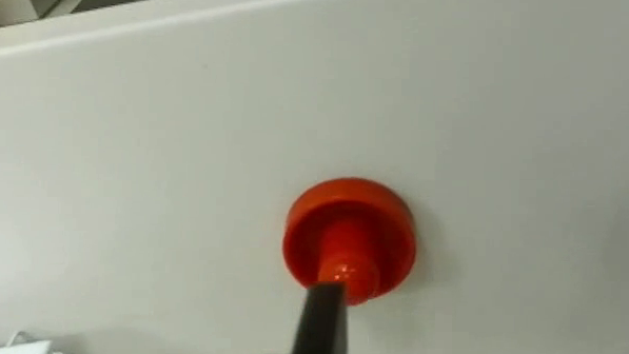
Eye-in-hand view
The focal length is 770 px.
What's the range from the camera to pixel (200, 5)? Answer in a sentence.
In camera coordinates, pixel (200, 5) has a depth of 391 millimeters.

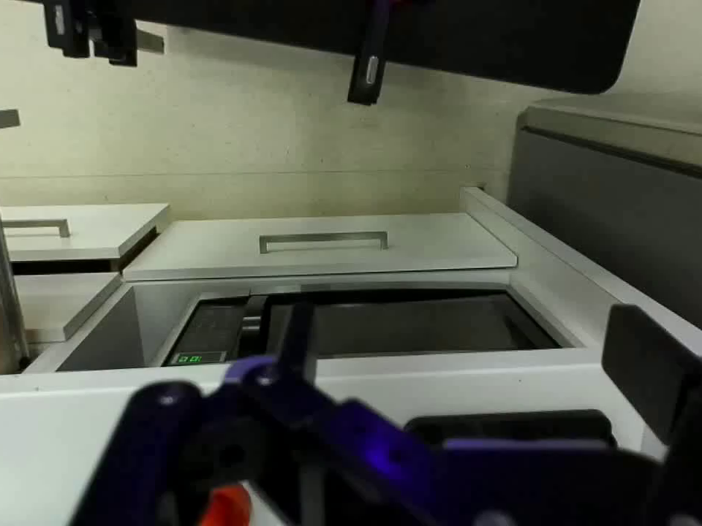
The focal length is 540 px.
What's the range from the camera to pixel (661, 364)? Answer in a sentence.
In camera coordinates, pixel (661, 364) has a depth of 129 millimeters.

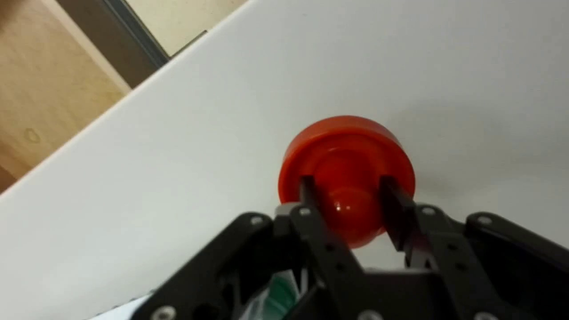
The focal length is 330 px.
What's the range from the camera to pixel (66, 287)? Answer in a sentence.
In camera coordinates, pixel (66, 287) has a depth of 398 millimeters.

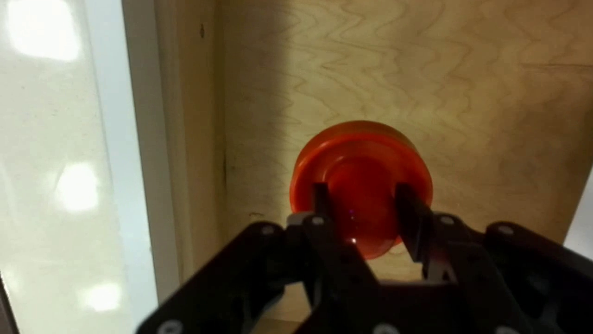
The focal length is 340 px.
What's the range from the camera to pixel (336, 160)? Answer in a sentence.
In camera coordinates, pixel (336, 160) has a depth of 171 millimeters.

